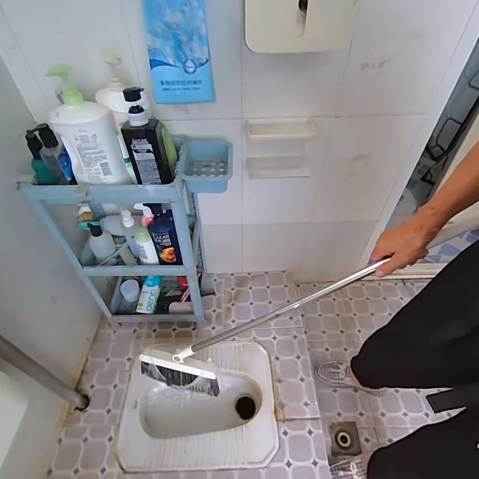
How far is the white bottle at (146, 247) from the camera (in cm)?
85.9
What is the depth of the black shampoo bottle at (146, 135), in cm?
62.5
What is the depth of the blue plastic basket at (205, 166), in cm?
75.5
